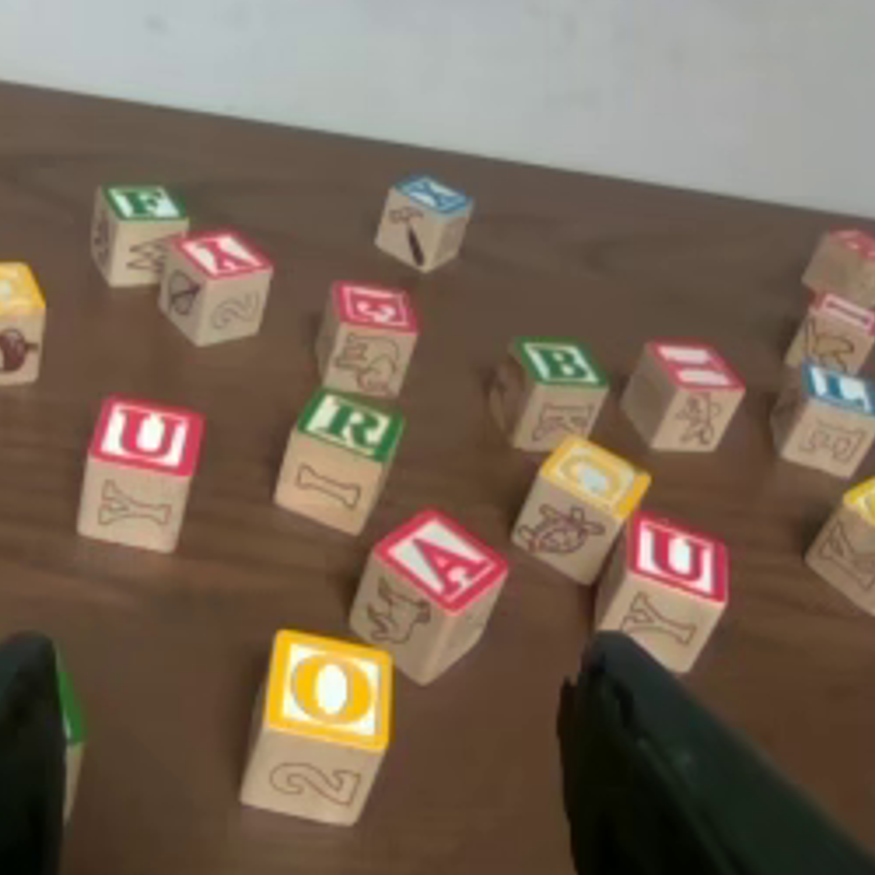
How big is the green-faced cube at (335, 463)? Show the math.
Actual size ≈ 4.0 cm
Edges: (315, 521), (358, 402)
Apparent size = √((358 - 315)² + (521 - 402)²) = 127 px
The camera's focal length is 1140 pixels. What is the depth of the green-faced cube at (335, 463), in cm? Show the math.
Depth = focal length × actual size / apparent size = 1140 × 4.0 / 127 = 35.9 cm
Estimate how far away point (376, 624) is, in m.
0.32
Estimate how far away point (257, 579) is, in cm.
33.6
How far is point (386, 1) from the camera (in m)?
0.60
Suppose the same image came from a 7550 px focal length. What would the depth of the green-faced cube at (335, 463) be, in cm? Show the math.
Depth = focal length × actual size / apparent size = 7550 × 4.0 / 127 = 237.8 cm
